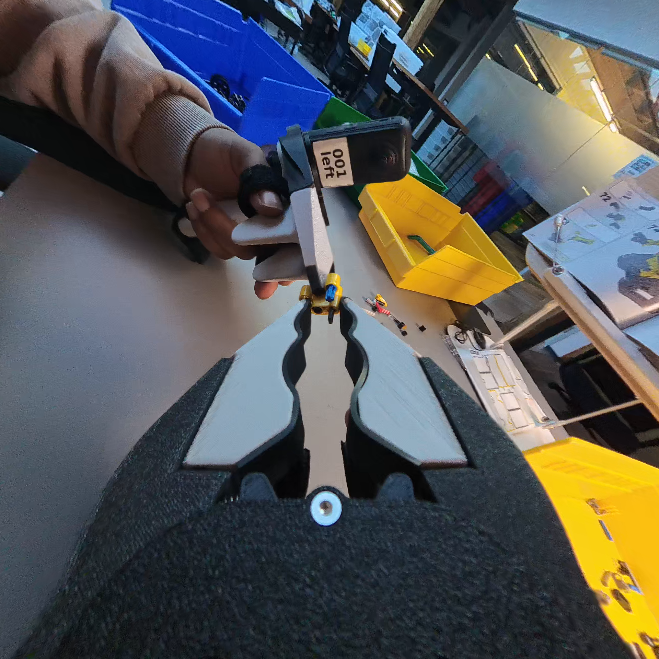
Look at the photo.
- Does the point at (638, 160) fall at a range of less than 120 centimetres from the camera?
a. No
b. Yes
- a.
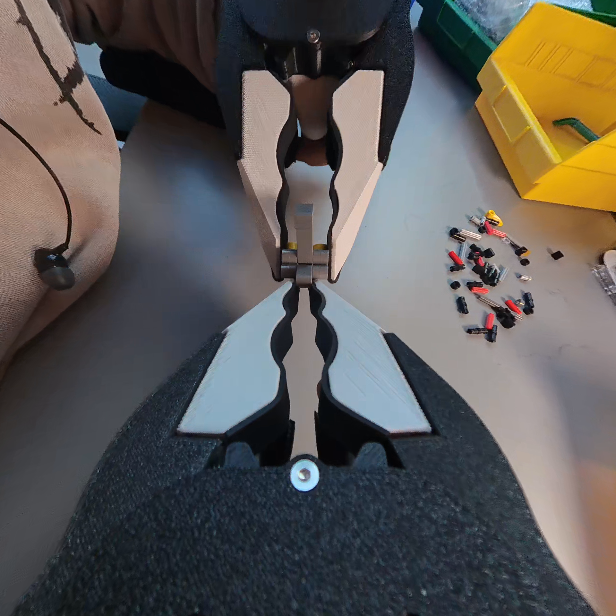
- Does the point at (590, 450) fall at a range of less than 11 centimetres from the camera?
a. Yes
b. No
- b.
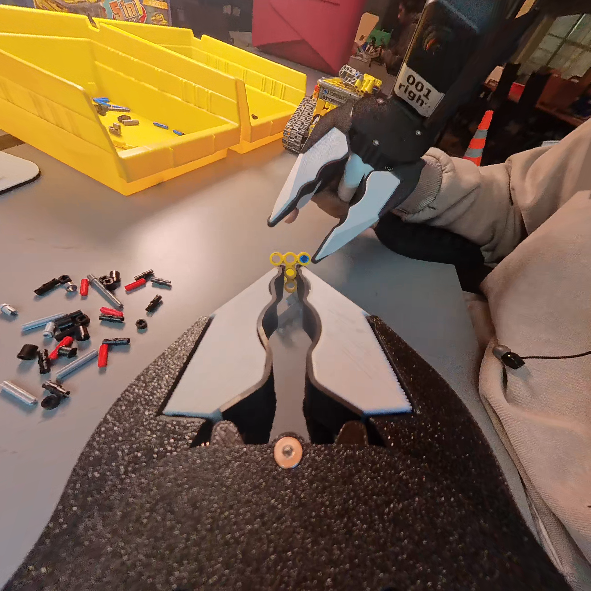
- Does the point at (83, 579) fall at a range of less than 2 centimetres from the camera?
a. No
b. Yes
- a.
